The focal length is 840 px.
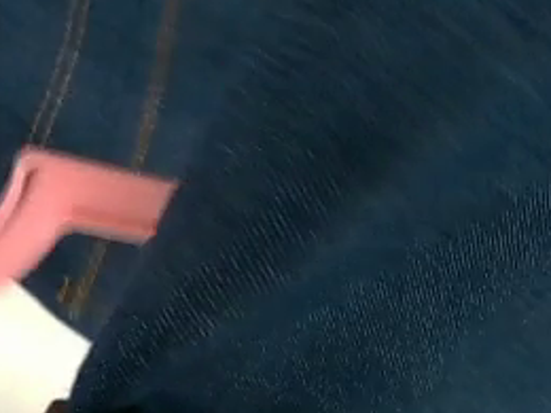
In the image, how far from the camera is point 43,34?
31.5cm

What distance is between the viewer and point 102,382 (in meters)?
0.124

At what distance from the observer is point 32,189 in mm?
182

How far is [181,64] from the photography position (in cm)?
28.9

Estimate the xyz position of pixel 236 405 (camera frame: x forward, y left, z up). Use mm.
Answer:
(137, 6, -33)

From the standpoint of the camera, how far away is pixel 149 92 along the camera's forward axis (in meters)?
0.297

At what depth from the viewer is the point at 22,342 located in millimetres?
361

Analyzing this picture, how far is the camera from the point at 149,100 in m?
0.298

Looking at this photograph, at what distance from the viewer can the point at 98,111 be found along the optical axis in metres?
0.309

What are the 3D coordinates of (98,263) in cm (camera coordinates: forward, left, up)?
(32.3, 6.9, -2.2)

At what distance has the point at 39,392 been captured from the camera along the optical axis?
0.357 metres
